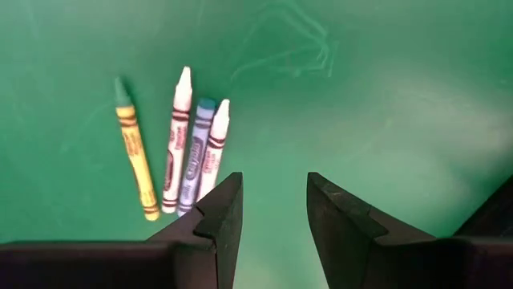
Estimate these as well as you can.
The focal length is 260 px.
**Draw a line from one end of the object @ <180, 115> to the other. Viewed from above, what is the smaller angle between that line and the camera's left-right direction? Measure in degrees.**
76

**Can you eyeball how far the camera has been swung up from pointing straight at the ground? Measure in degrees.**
28

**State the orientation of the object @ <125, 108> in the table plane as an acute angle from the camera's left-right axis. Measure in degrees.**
88

